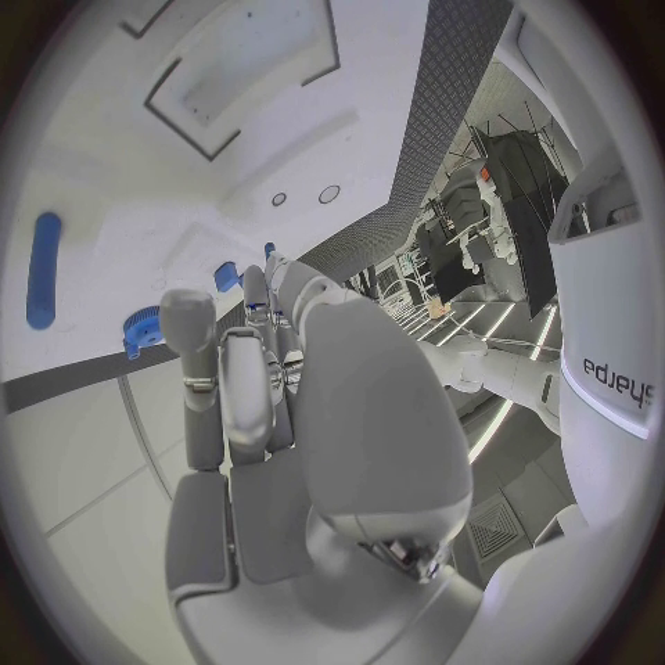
From the viewpoint of this photo, the spot at <189, 193> is 3 in away.
Measured from the camera, the spot at <455, 247> sits behind the spot at <171, 437> by 48 in.
From the camera's viewpoint, the closer of the spot at <312, 128> and the spot at <201, 256> is the spot at <312, 128>.
The estimated depth of the spot at <291, 208> from the camera is 6 in.
